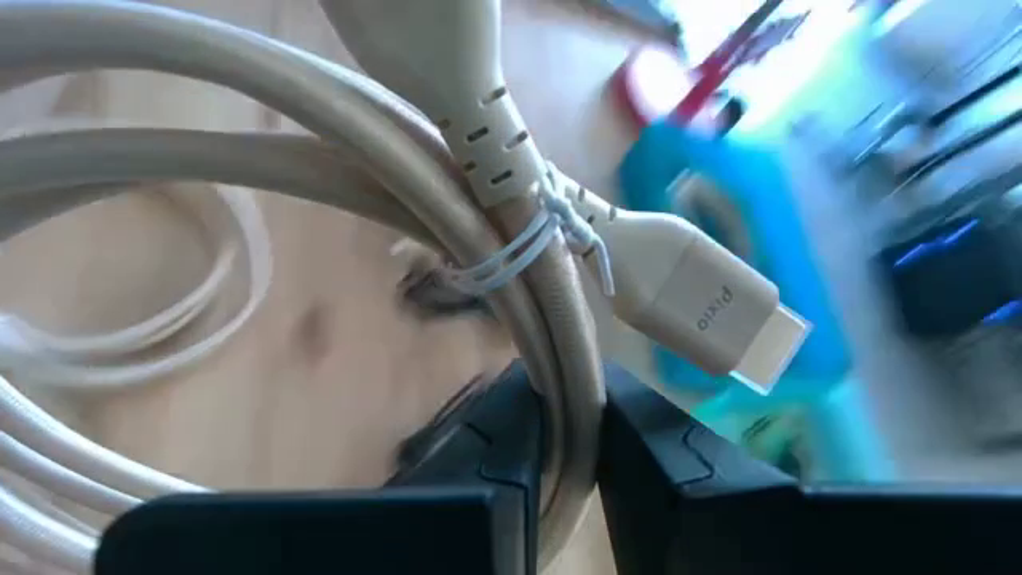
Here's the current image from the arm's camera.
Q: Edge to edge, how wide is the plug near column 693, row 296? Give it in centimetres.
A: 1.9 centimetres.
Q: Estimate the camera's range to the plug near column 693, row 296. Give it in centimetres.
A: 8.7 centimetres.
